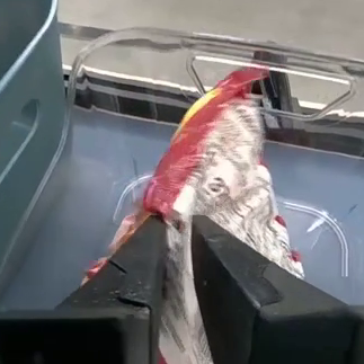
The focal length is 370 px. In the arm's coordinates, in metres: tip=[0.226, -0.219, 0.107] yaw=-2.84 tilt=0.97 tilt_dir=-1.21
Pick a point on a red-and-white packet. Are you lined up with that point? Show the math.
Red-and-white packet: at (225, 164)
Where the gripper would land, going straight down: (188, 322)
Error right in the picture ~ 0.015 m
Error up in the picture ~ 0.027 m
Picture right, in the arm's axes = (cos(yaw), sin(yaw)) = (cos(-2.84), sin(-2.84)) = (-0.955, -0.297)
Picture up, in the arm's axes = (-sin(yaw), cos(yaw)) = (0.297, -0.955)
Move = error right * picture right + error up * picture up = 0.015 * (-0.955, -0.297) + 0.027 * (0.297, -0.955) = (-0.006, -0.030) m
Target = tip + move = (0.226, -0.219) + (-0.006, -0.030) = (0.220, -0.249) m
Distance to move = sqrt((-0.006)**2 + (-0.030)**2) = 0.031 m
Lined up (within 0.02 m)? 0.031 >= 0.02, so no
